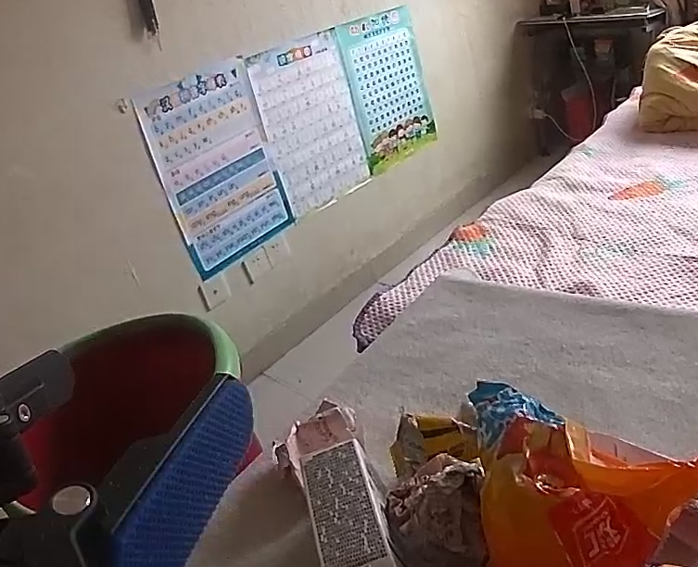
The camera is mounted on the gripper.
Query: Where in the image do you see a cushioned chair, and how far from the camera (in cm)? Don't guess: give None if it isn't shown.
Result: None
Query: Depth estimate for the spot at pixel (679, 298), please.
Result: About 88.7 centimetres.
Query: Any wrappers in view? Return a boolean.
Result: True
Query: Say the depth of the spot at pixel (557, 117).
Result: About 268.7 centimetres.
